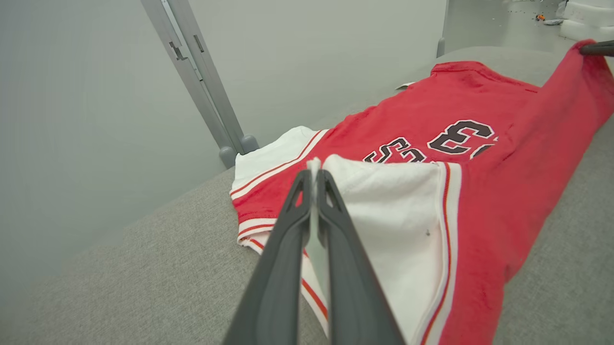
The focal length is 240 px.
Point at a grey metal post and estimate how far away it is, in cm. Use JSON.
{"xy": [198, 88], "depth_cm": 53.4}
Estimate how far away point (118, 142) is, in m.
0.485
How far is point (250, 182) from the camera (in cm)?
27.9
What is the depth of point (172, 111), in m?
0.522
